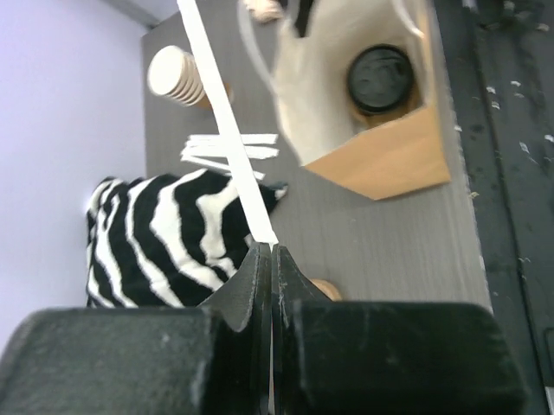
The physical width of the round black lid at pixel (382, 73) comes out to 8.1 cm.
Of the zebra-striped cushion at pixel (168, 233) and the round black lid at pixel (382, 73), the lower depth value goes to the round black lid.
